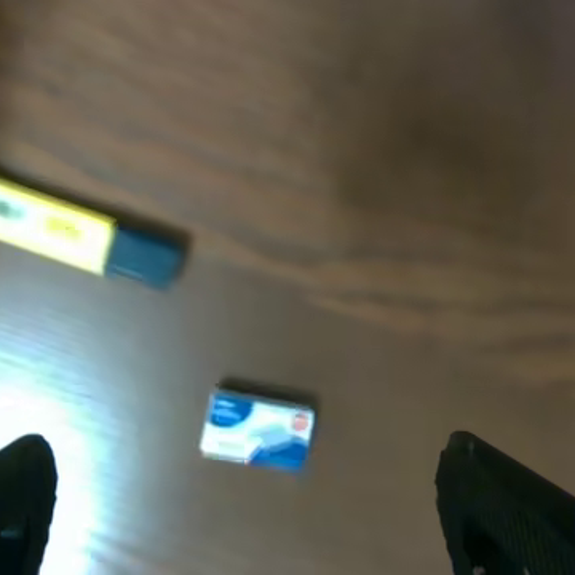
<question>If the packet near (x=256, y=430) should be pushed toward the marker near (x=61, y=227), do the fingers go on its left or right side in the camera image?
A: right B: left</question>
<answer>A</answer>
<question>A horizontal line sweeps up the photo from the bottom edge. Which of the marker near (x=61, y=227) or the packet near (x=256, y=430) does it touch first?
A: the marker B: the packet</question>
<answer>B</answer>
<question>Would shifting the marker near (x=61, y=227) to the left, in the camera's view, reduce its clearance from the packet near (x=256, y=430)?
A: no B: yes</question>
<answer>A</answer>
